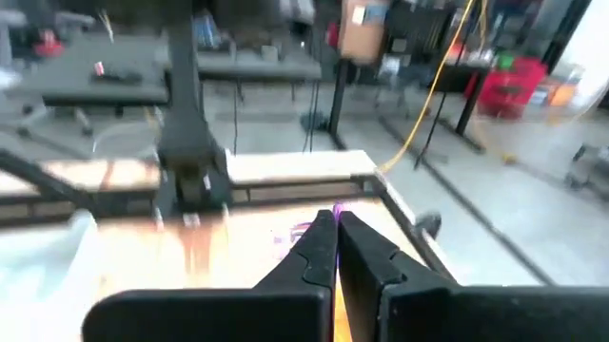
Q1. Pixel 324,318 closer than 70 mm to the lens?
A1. Yes.

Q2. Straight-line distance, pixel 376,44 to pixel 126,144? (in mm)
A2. I'd say 1906 mm.

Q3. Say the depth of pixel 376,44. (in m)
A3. I'd estimate 2.077 m.

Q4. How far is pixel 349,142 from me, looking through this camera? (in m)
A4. Roughly 2.680 m.

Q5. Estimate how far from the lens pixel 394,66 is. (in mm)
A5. Depth: 2123 mm.

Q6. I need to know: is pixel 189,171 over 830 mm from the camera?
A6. No.

